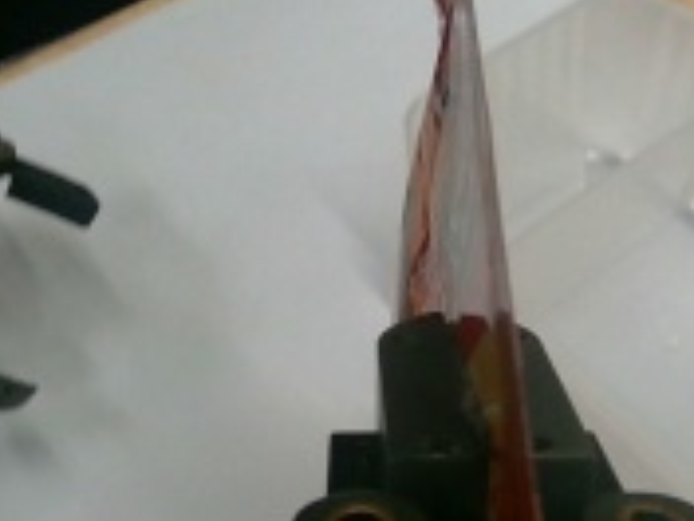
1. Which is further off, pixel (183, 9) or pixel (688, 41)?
Pixel (183, 9).
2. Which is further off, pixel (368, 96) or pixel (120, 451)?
Pixel (368, 96).
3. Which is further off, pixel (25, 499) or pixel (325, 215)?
Pixel (325, 215).
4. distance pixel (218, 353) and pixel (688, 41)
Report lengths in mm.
249 millimeters.
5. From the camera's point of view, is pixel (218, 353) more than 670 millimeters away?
No.
